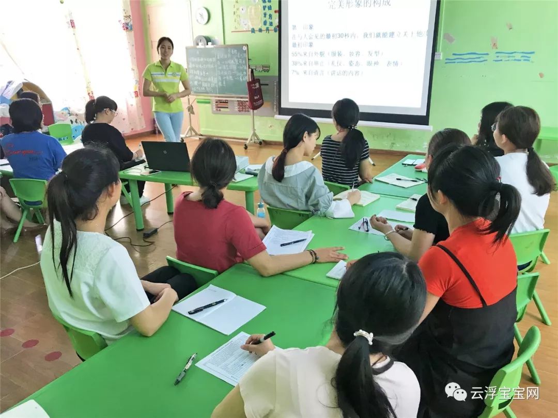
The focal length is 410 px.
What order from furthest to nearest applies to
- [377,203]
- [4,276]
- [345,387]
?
[4,276] → [377,203] → [345,387]

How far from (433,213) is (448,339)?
20.7 inches

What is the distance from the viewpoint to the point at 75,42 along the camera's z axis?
21.9 ft

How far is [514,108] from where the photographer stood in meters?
2.16

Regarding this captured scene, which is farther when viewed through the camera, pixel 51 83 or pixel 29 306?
pixel 51 83

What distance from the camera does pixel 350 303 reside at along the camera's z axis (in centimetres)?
81

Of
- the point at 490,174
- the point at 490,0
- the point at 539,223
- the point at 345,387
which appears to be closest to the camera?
the point at 345,387

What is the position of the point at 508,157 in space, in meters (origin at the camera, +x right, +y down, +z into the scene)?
(1.15, -0.26, 2.06)

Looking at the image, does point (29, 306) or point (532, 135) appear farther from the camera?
point (29, 306)

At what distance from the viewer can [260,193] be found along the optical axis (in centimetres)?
250

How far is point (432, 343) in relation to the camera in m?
1.32

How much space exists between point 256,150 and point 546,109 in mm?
4061

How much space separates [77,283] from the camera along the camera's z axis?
4.10ft

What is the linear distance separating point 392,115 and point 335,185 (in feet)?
9.42

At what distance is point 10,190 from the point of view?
4242 mm

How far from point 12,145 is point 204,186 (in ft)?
8.41

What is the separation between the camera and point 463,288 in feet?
3.90

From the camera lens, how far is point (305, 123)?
2266 mm

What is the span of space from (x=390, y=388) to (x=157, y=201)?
415 cm

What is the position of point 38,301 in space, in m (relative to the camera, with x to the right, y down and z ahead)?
(-1.62, 0.63, 2.77)

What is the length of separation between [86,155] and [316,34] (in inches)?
192

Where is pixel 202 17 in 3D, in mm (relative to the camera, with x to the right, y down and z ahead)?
(-1315, -3311, 7086)

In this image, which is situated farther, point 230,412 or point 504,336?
point 504,336
